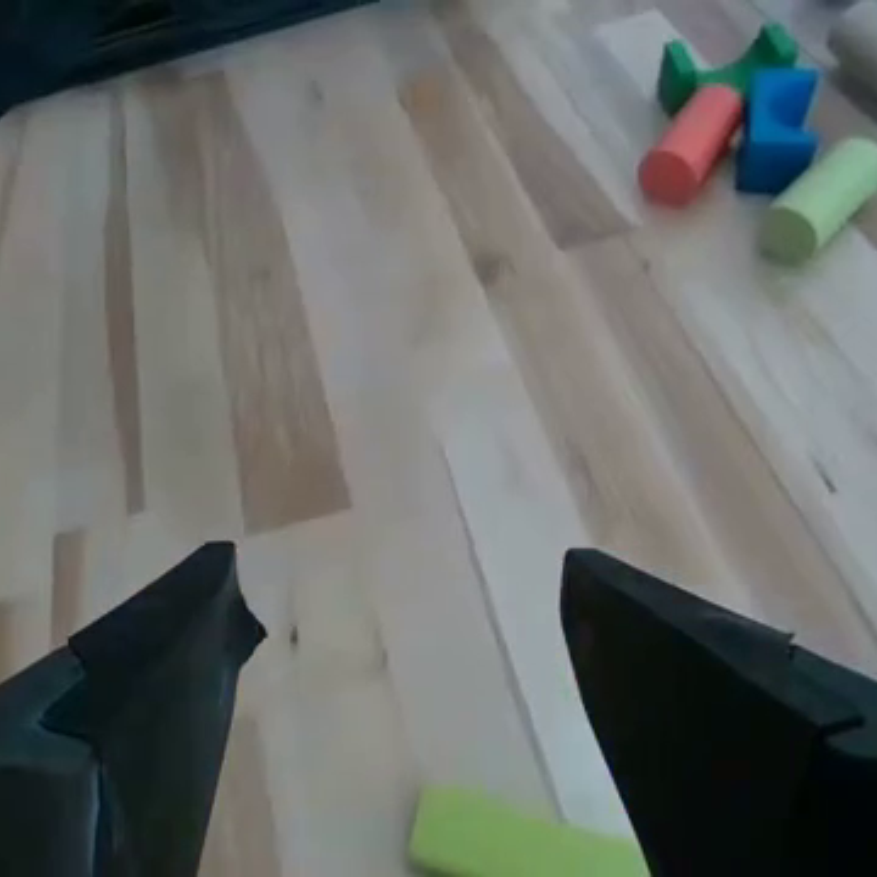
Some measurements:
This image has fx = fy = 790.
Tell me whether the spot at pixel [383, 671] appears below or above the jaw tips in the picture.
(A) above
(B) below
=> (B) below
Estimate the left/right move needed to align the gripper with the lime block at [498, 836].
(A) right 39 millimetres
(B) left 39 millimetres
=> (A) right 39 millimetres
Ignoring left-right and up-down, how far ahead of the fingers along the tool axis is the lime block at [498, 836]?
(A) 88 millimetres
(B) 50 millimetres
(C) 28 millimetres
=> (A) 88 millimetres
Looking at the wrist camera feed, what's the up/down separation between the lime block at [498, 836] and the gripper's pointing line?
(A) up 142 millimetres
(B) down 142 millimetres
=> (B) down 142 millimetres
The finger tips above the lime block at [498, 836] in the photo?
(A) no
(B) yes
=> (B) yes
